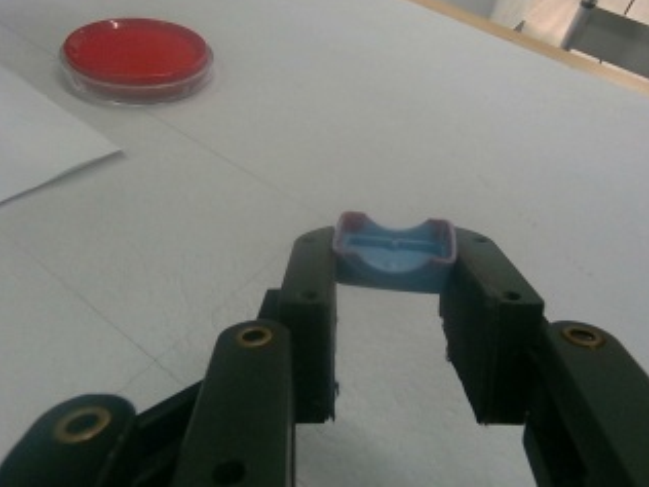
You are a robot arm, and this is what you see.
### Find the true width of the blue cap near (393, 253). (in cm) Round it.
1

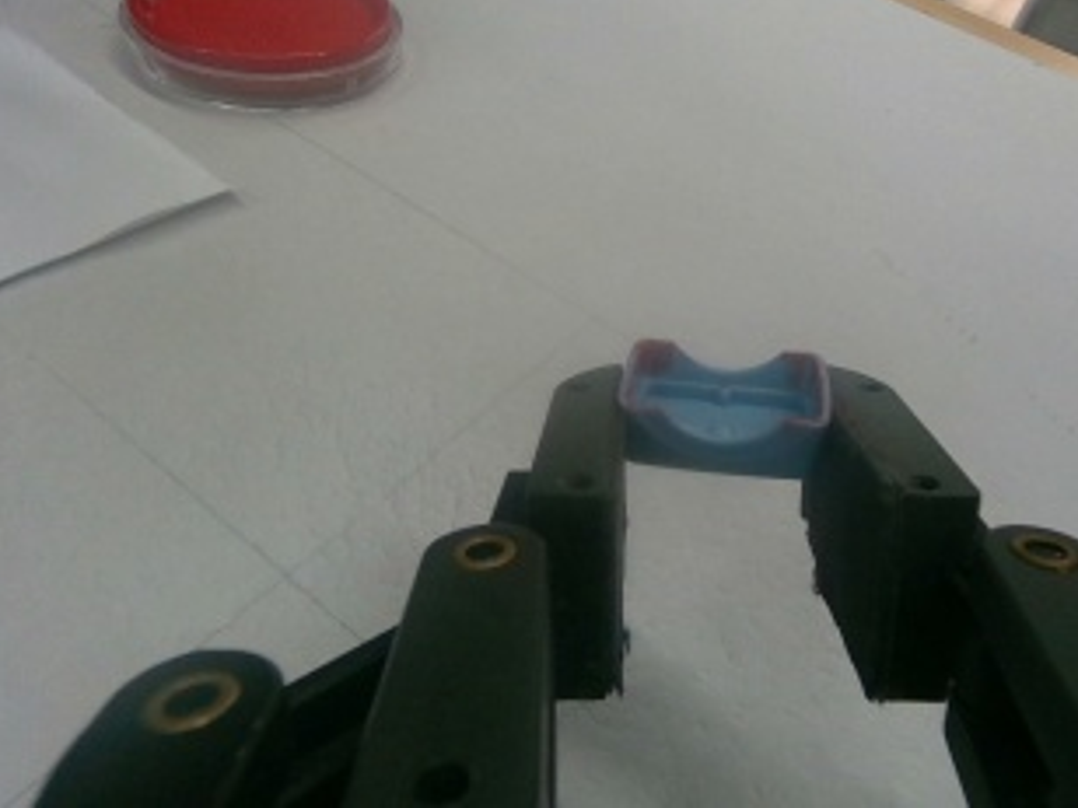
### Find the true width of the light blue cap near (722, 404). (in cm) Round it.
1

